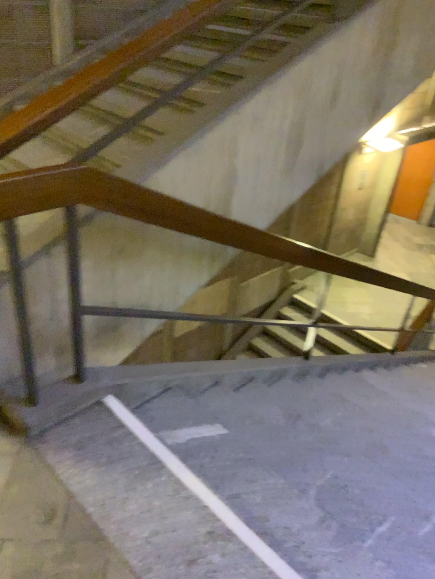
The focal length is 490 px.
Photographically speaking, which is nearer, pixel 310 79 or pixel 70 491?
pixel 70 491

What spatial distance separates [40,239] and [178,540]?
1.11 metres

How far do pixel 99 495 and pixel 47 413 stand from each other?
0.38 meters

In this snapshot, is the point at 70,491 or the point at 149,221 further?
the point at 149,221

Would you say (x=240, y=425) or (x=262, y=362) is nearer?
(x=240, y=425)

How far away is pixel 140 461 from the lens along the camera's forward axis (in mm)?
1675

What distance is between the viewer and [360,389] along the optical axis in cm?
353

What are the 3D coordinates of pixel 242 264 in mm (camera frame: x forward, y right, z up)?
(2684, 143, 103)

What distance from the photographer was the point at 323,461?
224cm

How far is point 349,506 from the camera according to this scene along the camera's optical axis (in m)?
1.95

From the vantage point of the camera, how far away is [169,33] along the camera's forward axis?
1767mm

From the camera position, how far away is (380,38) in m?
2.62

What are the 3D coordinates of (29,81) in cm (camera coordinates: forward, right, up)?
(362, -140, 151)

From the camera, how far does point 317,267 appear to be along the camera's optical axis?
2840 mm

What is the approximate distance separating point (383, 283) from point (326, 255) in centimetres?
89

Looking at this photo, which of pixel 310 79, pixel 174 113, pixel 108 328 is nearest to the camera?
pixel 108 328

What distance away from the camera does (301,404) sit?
2.79 meters

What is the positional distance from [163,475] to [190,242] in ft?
3.48

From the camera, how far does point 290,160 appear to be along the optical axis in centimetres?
253

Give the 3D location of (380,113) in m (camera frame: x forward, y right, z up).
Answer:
(2.99, 1.01, 1.05)

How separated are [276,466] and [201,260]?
39.5 inches

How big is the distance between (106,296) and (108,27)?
275cm

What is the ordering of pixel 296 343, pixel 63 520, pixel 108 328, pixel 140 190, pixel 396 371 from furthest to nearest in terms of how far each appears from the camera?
pixel 396 371, pixel 296 343, pixel 108 328, pixel 140 190, pixel 63 520
